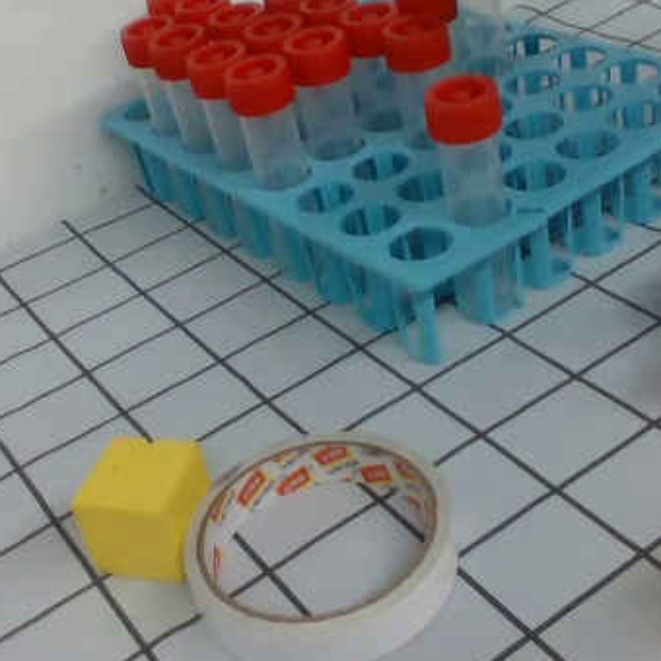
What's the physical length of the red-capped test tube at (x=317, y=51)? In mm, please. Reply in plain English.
The maximum extent of the red-capped test tube at (x=317, y=51) is roughly 60 mm.

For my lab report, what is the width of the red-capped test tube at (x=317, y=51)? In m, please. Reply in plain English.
The estimated width of the red-capped test tube at (x=317, y=51) is 0.025 m.

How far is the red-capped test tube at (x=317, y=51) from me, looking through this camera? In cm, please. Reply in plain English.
The distance from the camera to the red-capped test tube at (x=317, y=51) is 52.0 cm.

